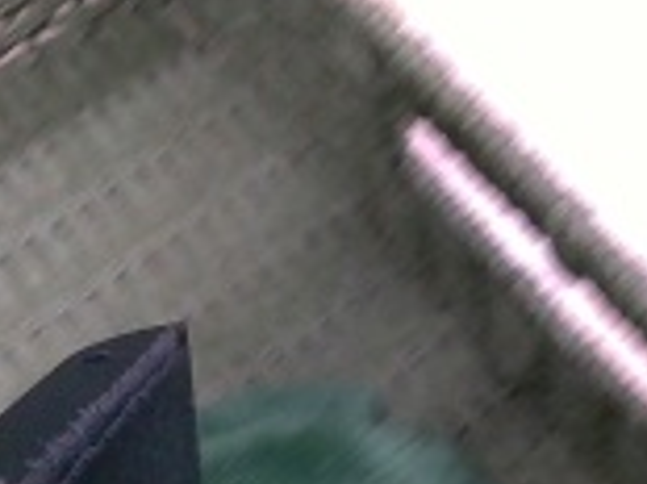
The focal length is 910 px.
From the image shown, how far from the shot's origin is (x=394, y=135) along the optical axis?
0.21 m

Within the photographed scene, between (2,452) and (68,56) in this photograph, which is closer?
(2,452)

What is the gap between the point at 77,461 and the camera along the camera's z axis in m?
0.07

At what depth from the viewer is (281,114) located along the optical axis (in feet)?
0.96

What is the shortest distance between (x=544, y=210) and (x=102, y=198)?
177 millimetres

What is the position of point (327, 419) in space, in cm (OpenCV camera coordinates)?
(0.1, 3.4, 17.3)

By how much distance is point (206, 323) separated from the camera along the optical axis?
10.80 inches

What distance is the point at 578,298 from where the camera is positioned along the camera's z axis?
0.19 metres

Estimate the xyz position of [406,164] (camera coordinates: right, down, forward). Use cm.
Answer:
(2.1, -1.8, 21.8)

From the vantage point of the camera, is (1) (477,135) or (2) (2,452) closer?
(2) (2,452)

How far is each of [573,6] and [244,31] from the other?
0.391 ft

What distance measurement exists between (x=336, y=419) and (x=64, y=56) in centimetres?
19.6

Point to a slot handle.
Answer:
(540, 264)

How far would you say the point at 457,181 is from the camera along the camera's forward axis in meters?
0.20

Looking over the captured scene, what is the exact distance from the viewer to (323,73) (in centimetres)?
22.7

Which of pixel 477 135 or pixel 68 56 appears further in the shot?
pixel 68 56

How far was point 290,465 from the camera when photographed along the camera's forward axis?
0.17 metres

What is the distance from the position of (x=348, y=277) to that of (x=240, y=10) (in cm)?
8.0
